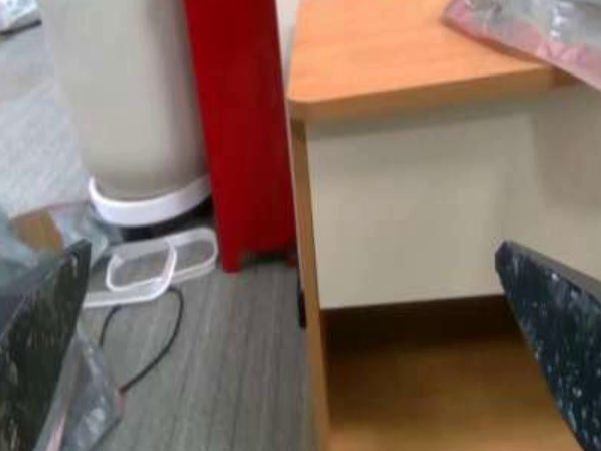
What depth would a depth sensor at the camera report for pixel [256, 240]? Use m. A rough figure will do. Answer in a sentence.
Pixel [256, 240] lies at roughly 1.05 meters from the camera.
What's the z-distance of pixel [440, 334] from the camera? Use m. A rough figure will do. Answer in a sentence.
From where the picture was taken, pixel [440, 334] is about 0.76 meters away.
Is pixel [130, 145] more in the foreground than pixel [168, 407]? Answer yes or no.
no
